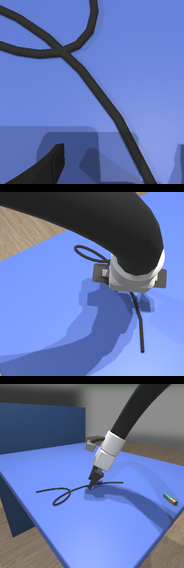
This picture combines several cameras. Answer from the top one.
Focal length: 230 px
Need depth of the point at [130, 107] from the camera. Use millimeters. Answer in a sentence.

The point at [130, 107] is at a depth of 141 millimeters.

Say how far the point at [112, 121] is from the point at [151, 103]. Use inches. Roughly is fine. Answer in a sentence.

Between the point at [112, 121] and the point at [151, 103], the distance is 1 inch.

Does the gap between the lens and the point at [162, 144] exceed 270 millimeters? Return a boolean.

false

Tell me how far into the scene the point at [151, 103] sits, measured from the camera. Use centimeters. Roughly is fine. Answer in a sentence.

The point at [151, 103] has a depth from the camera of 14 centimeters.

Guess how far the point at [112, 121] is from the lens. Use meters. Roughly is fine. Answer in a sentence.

Relative to the camera, the point at [112, 121] sits at a depth of 0.14 meters.

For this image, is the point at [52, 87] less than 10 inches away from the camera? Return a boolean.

true

